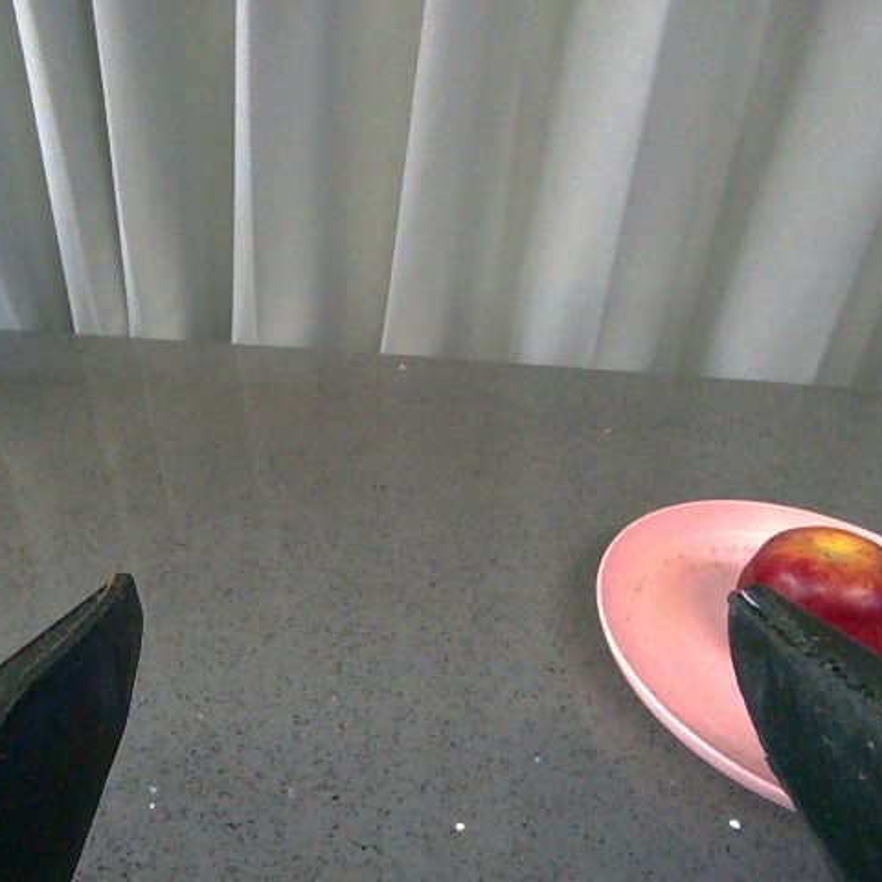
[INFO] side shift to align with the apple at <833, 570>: 22.8 cm to the right
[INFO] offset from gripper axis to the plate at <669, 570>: 18.8 cm to the right / 22.8 cm down
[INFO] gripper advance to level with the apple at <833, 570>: 20.8 cm
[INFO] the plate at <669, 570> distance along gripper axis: 28.6 cm
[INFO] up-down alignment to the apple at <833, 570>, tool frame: 16.4 cm down
